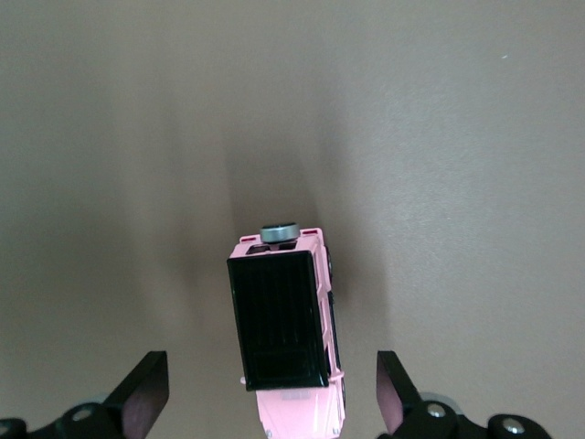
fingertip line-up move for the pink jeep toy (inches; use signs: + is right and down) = (0.1, -1.6)
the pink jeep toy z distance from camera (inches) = 6.6
